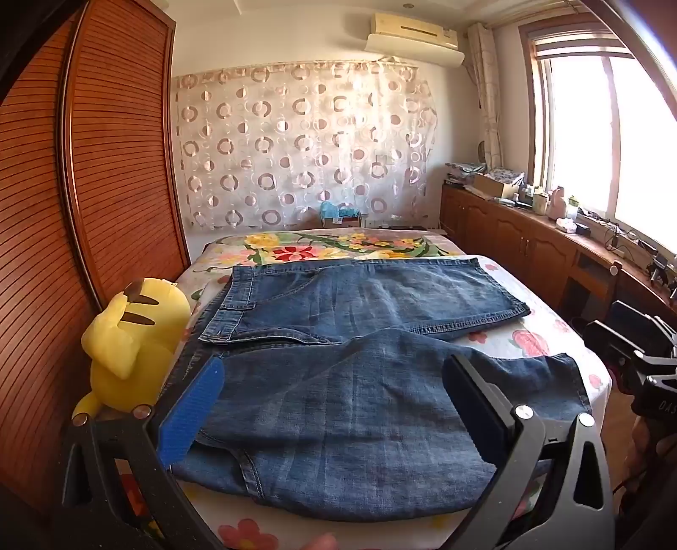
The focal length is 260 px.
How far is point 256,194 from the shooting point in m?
2.02

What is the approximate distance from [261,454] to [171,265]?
3.854 feet

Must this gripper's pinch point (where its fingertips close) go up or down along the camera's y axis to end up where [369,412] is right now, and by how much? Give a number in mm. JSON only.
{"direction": "down", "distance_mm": 85}

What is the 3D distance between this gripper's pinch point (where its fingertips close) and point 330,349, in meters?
0.16

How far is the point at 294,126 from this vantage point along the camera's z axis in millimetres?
1788

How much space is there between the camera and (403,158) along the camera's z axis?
6.483ft

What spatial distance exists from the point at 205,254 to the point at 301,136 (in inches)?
48.62

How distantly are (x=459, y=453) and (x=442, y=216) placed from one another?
7.797 feet

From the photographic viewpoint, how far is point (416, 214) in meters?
2.23

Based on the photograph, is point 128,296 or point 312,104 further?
point 312,104

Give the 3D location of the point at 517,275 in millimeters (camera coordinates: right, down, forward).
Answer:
(1194, -74, 1387)

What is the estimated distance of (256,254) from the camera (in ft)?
4.16

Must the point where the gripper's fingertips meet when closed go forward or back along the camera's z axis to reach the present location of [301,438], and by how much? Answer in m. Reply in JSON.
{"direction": "forward", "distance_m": 0.074}

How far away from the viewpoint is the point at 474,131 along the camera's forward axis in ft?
6.23

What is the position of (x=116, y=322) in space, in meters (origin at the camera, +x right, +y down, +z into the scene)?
(-0.497, 0.082, 0.457)

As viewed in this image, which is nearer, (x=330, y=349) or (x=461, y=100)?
(x=330, y=349)

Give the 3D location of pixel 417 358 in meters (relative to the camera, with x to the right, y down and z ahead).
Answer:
(0.093, 0.078, 0.268)

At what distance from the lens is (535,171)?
141.7 cm

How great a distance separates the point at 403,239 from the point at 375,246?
0.22 m

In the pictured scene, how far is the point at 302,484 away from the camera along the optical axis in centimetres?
17.0

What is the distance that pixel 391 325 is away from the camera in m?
0.37

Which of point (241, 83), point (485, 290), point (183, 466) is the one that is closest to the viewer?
point (183, 466)

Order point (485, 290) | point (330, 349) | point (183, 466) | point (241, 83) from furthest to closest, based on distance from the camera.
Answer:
point (241, 83) > point (485, 290) > point (330, 349) > point (183, 466)

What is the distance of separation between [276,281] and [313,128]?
1.83 m

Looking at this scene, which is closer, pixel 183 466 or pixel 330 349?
pixel 183 466

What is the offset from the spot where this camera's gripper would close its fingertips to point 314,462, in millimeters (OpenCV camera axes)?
(-15, 117, 61)

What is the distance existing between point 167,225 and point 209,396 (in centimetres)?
126.7
